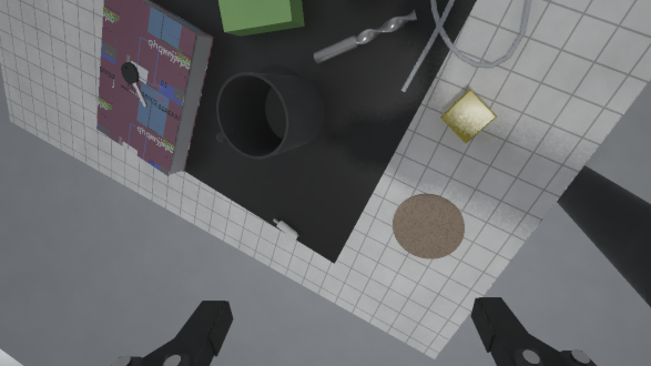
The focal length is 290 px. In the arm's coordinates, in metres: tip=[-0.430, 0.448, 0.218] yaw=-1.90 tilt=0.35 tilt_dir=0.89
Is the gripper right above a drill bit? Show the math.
Drill bit: pixel (362, 38)
Where the gripper would land: (423, 159)
Offset right in the picture ≈ -0.077 m
Offset up in the picture ≈ 0.134 m
Picture right, in the arm's axes = (cos(yaw), sin(yaw)) = (cos(-1.90), sin(-1.90)) = (-0.323, -0.946)
Picture up, in the arm's axes = (-sin(yaw), cos(yaw)) = (0.946, -0.323)
Move = offset right × picture right + offset up × picture up = -0.077 × (-0.323, -0.946) + 0.134 × (0.946, -0.323) = (0.152, 0.030) m
New position = tip + move = (-0.430, 0.448) + (0.152, 0.030) = (-0.278, 0.478) m
Length of the move = √(0.152² + 0.030²) = 0.155 m
Lined up (within 0.02 m)? 0.155 ≥ 0.02, so no
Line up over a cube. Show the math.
Cube: pixel (468, 115)
Where the gripper would land: (423, 159)
Offset right in the picture ≈ 0.044 m
Offset up in the picture ≈ 0.056 m
Picture right, in the arm's axes = (cos(yaw), sin(yaw)) = (cos(-1.90), sin(-1.90)) = (-0.323, -0.946)
Picture up, in the arm's axes = (-sin(yaw), cos(yaw)) = (0.946, -0.323)
Move = offset right × picture right + offset up × picture up = 0.044 × (-0.323, -0.946) + 0.056 × (0.946, -0.323) = (0.039, -0.060) m
New position = tip + move = (-0.430, 0.448) + (0.039, -0.060) = (-0.391, 0.388) m
Length of the move = √(0.039² + (-0.060)²) = 0.072 m
Lined up before the move (within 0.02 m)? 0.072 ≥ 0.02, so no
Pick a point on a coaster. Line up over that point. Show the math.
Coaster: pixel (428, 226)
Where the gripper would land: (423, 159)
Offset right in the picture ≈ 0.014 m
Offset up in the picture ≈ -0.088 m
Picture right, in the arm's axes = (cos(yaw), sin(yaw)) = (cos(-1.90), sin(-1.90)) = (-0.323, -0.946)
Picture up, in the arm's axes = (-sin(yaw), cos(yaw)) = (0.946, -0.323)
Move = offset right × picture right + offset up × picture up = 0.014 × (-0.323, -0.946) + (-0.088) × (0.946, -0.323) = (-0.088, 0.015) m
New position = tip + move = (-0.430, 0.448) + (-0.088, 0.015) = (-0.518, 0.463) m
Length of the move = √((-0.088)² + 0.015²) = 0.089 m
Lined up before the move (within 0.02 m)? 0.089 ≥ 0.02, so no
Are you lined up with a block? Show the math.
Block: pixel (261, 6)
Where the gripper would land: (423, 159)
Offset right in the picture ≈ -0.189 m
Offset up in the picture ≈ 0.169 m
Picture right, in the arm's axes = (cos(yaw), sin(yaw)) = (cos(-1.90), sin(-1.90)) = (-0.323, -0.946)
Picture up, in the arm's axes = (-sin(yaw), cos(yaw)) = (0.946, -0.323)
Move = offset right × picture right + offset up × picture up = -0.189 × (-0.323, -0.946) + 0.169 × (0.946, -0.323) = (0.221, 0.124) m
New position = tip + move = (-0.430, 0.448) + (0.221, 0.124) = (-0.209, 0.572) m
Length of the move = √(0.221² + 0.124²) = 0.253 m
Lined up (within 0.02 m)? 0.253 ≥ 0.02, so no
